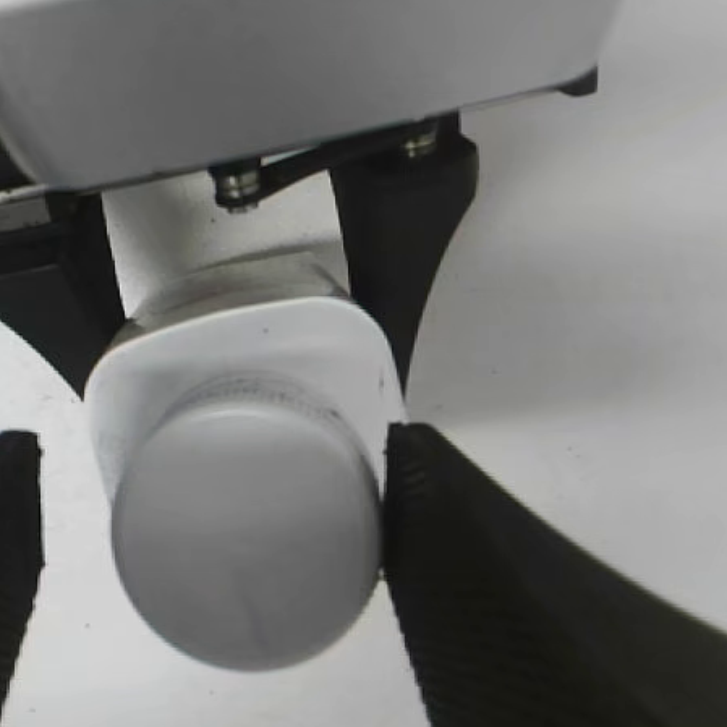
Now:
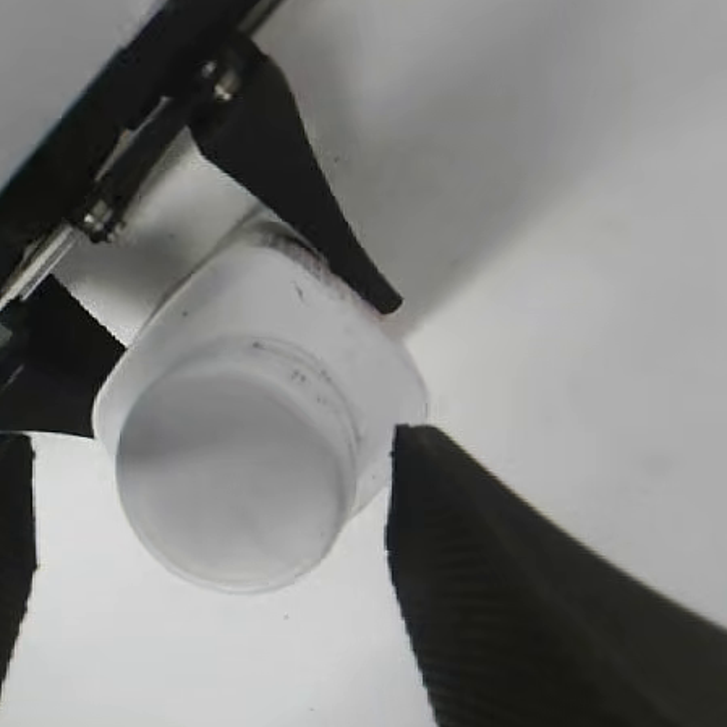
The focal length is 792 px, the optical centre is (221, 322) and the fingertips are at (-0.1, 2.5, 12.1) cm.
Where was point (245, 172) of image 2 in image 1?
[378, 230]
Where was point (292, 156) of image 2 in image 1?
[424, 244]
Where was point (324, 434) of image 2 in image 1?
[367, 550]
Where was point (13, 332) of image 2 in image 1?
[52, 220]
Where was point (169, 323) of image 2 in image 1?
[241, 329]
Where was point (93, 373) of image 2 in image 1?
[99, 310]
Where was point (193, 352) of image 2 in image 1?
[261, 380]
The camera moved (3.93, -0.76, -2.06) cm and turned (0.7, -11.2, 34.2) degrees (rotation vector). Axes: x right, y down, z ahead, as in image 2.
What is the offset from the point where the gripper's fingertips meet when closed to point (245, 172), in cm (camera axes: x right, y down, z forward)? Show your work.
Match in image 1: (378, 230)
Lens distortion: small
Without the rotation = (378, 230) rotated by (-0.7, 11.2, -34.2) degrees = (455, 113)
Disparity in x = 455 - 245 = 210 px
Pixels from centre = 455 - 221 = 234 px
Depth = (focal length · move right - pixels from centre · move ahead) / disparity = (792 · 3.93 - 234 · (-2.06)) / 210 = (3112.56 - (-482.04)) / 210 = 3594.6 / 210 = 17.1 cm
Right of the camera = (x - centre x) · depth / focal length = (245 - 221) · 17.1 / 792 = 0.5 cm
Down from the camera = (y - centre y) · depth / focal length = (172 - 322) · 17.1 / 792 = -3.2 cm
Offset = (right, down, depth) - fingertips = (0.5, -3.2, 17.1) - (-0.1, 2.5, 12.1) = (0.6, -5.7, 5.0) cm
Between the fingers? no
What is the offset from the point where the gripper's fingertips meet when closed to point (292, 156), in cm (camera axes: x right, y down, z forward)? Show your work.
Match in image 1: (424, 244)
Lens distortion: small
Without the rotation = (424, 244) rotated by (-0.7, 11.2, -34.2) degrees = (506, 95)
Disparity in x = 506 - 292 = 214 px
Pixels from centre = 506 - 221 = 285 px
Depth = (focal length · move right - pixels from centre · move ahead) / disparity = (792 · 3.93 - 285 · (-2.06)) / 214 = (3112.56 - (-587.1)) / 214 = 3699.66 / 214 = 17.3 cm
Right of the camera = (x - centre x) · depth / focal length = (292 - 221) · 17.3 / 792 = 1.6 cm
Down from the camera = (y - centre y) · depth / focal length = (156 - 322) · 17.3 / 792 = -3.6 cm
Offset = (right, down, depth) - fingertips = (1.6, -3.6, 17.3) - (-0.1, 2.5, 12.1) = (1.7, -6.1, 5.2) cm
Between the fingers? no
